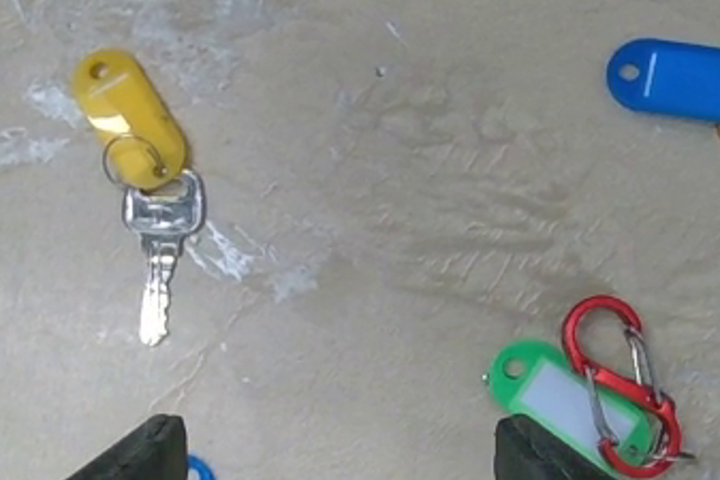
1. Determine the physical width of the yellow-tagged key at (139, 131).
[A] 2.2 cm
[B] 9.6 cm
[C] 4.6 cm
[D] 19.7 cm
A
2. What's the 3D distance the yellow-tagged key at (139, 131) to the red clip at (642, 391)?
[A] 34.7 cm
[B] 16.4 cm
B
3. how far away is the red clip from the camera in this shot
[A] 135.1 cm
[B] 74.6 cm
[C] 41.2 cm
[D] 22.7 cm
D
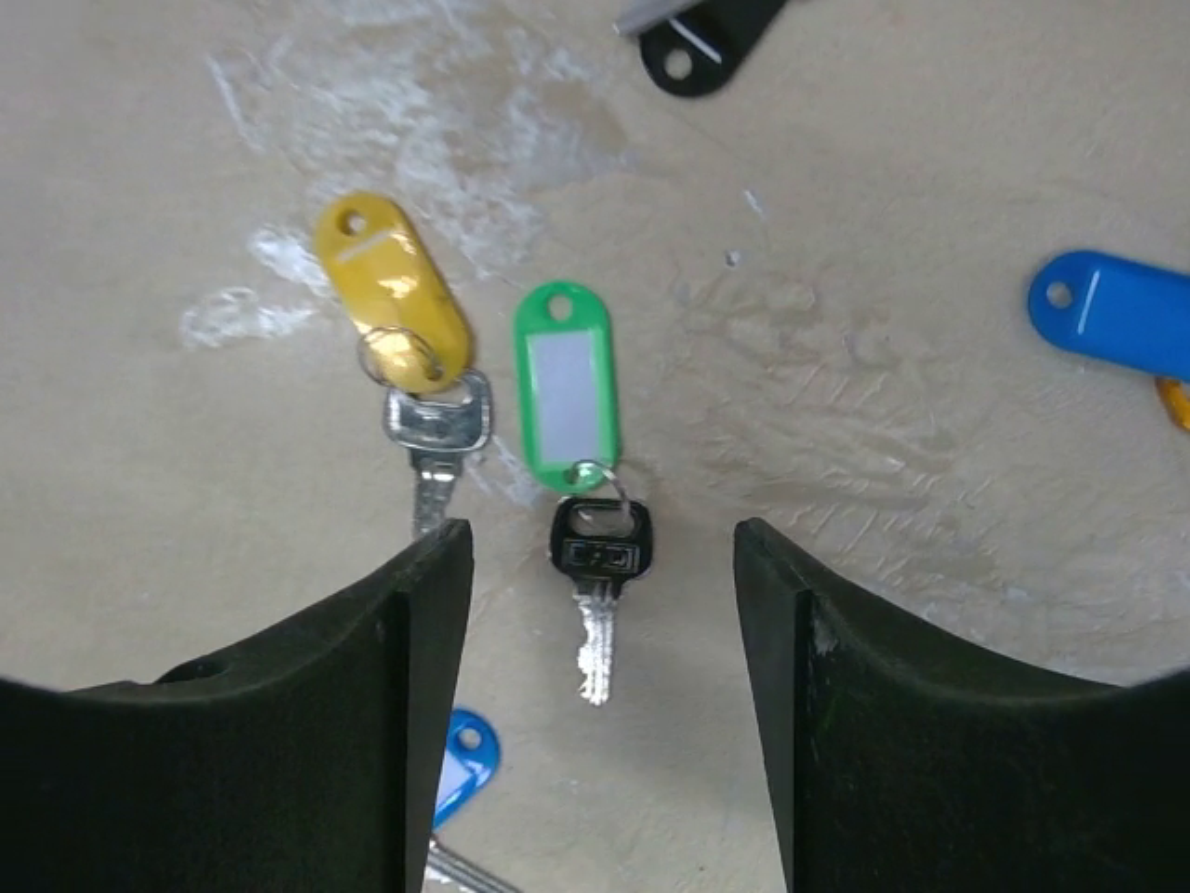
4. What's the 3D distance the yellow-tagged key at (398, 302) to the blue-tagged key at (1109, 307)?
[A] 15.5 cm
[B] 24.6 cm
A
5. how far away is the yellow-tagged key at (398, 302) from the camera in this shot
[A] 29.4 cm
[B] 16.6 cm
B
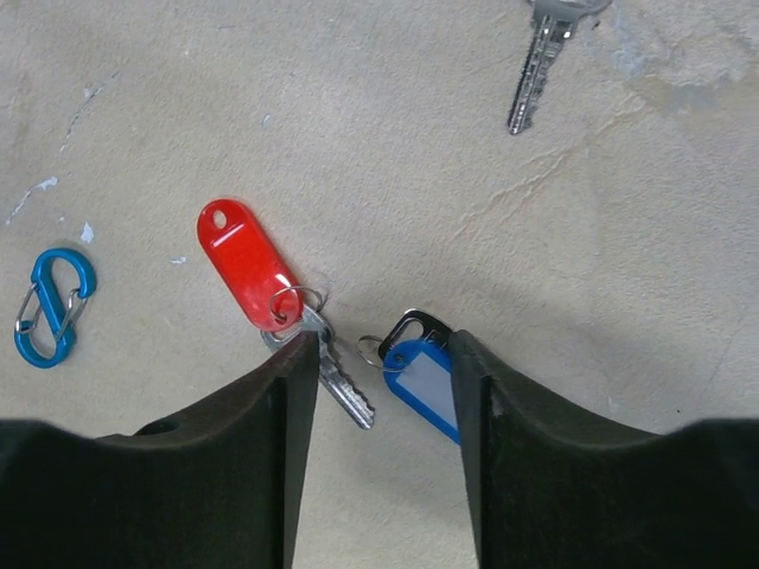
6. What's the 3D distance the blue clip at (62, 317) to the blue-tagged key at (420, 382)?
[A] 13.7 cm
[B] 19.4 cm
A
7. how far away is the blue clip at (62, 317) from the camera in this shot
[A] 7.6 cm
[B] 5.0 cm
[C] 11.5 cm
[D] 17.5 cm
D
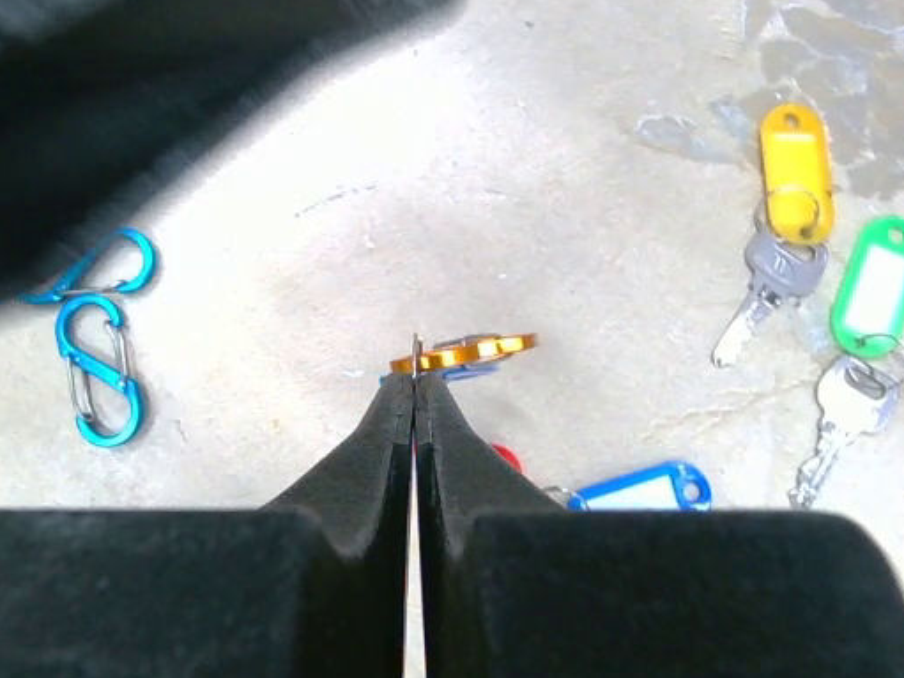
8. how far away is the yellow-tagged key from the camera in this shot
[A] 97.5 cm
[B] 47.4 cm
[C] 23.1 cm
C
